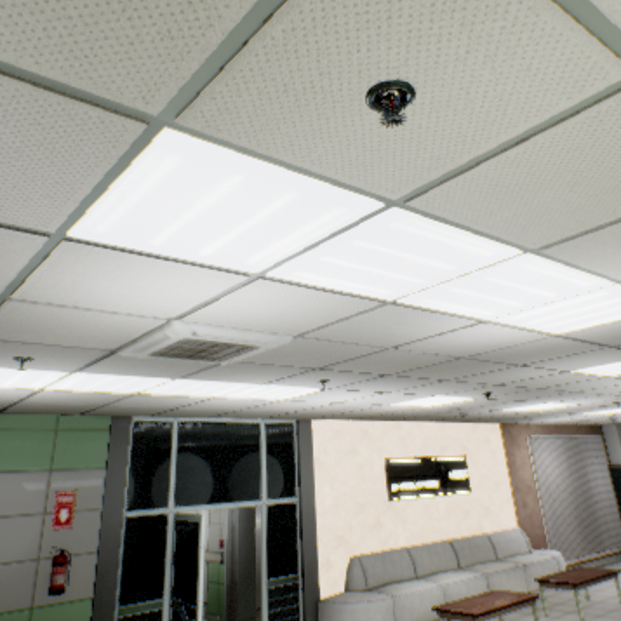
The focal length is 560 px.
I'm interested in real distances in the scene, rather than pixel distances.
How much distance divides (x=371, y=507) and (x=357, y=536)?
59 centimetres

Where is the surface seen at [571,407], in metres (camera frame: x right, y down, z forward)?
(5.09, 1.79, 11.21)

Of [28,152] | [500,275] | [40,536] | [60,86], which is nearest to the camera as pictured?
[60,86]

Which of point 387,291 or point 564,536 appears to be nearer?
point 387,291

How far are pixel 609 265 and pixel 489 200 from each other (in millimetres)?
1285

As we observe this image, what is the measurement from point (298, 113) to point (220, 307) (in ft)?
6.66

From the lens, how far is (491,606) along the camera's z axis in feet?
28.7

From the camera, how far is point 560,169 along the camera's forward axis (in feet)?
6.52

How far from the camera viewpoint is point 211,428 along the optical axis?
9.36 m

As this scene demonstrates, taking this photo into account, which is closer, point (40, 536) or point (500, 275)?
point (500, 275)

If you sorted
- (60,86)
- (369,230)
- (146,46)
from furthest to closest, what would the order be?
(369,230), (60,86), (146,46)

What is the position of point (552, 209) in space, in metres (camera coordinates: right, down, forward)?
(1.04, -0.44, 2.32)

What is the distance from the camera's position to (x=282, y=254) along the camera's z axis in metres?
2.68

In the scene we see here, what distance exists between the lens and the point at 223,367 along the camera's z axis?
17.6 ft

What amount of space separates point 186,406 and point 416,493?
5807mm

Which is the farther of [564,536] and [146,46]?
[564,536]

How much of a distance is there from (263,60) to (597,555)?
16.8 metres

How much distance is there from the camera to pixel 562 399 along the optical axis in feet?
31.5

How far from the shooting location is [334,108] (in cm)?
157

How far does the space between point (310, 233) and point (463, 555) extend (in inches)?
430

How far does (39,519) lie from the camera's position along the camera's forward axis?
24.9 ft

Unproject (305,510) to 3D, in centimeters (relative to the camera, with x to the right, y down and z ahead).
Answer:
(-7, 322, 1000)

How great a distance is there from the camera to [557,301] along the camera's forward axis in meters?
3.76
